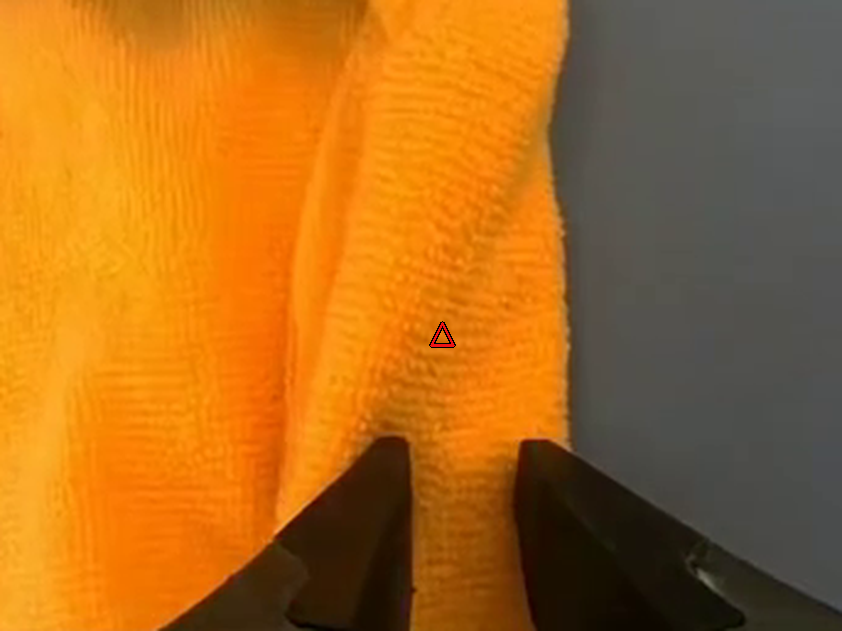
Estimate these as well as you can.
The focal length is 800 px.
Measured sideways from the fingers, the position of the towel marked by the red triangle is 0.002 metres left.
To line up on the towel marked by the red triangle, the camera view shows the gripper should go up.
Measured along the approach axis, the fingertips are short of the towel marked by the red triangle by 0.013 metres.
